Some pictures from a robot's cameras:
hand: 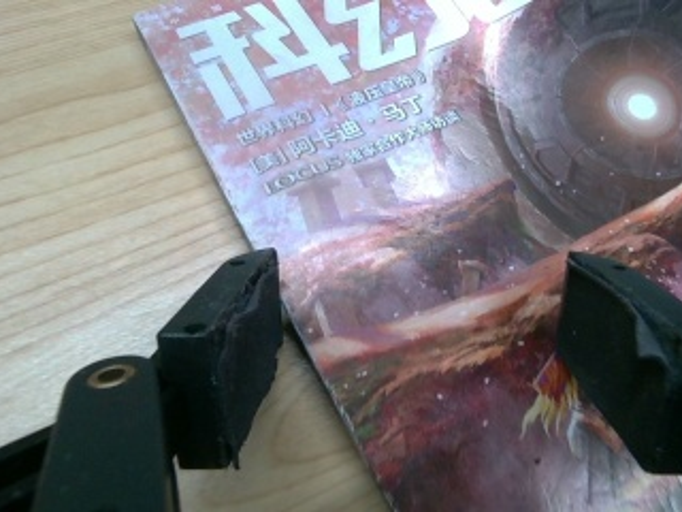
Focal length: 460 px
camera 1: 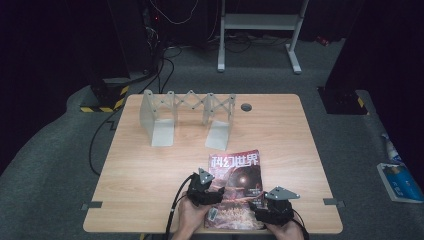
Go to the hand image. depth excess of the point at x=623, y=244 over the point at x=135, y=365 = 33 mm
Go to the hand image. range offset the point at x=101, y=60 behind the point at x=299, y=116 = 26 mm
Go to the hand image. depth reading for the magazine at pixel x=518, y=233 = 99 mm
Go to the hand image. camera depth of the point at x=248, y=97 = 117 mm
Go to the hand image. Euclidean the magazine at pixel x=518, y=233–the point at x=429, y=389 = 40 mm
